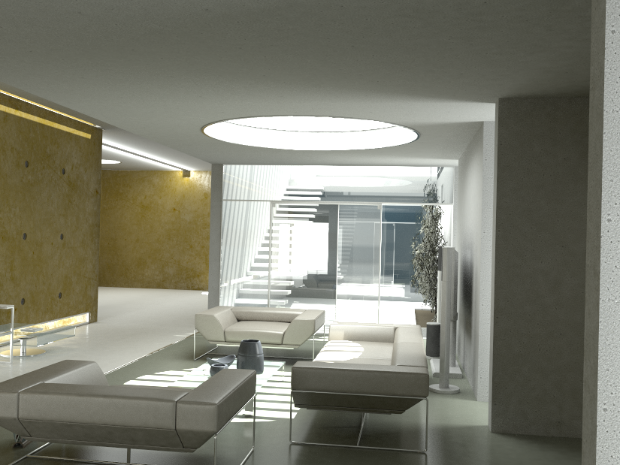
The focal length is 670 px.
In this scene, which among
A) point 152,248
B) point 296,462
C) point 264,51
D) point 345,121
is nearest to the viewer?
point 264,51

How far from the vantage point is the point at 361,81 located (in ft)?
16.2

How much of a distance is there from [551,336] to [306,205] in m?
5.84

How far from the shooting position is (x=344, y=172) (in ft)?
34.8

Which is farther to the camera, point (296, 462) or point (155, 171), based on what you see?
point (155, 171)

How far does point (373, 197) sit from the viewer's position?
1054 centimetres

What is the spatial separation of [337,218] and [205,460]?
252 inches

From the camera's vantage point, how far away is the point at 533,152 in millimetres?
5355

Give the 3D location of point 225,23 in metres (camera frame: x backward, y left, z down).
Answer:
(-3.67, 0.47, -1.15)

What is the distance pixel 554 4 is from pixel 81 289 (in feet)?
30.4

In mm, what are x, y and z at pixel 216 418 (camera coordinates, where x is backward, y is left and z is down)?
(-3812, 533, 1066)

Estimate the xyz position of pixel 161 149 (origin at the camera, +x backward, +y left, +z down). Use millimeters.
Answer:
(-13907, 3089, -1741)

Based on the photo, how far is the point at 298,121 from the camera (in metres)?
8.27

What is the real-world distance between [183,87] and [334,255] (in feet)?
18.6

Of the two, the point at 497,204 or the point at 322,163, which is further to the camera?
the point at 322,163

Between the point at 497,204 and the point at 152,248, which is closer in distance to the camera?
the point at 497,204

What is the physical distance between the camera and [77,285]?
10700mm

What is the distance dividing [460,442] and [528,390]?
74 centimetres

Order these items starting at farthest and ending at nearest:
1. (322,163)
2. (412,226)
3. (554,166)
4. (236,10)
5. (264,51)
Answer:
1. (412,226)
2. (322,163)
3. (554,166)
4. (264,51)
5. (236,10)

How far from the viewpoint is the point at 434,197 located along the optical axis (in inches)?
410

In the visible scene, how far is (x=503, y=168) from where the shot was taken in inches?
212

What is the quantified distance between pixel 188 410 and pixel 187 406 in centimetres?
3

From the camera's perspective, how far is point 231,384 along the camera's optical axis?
4.27 meters
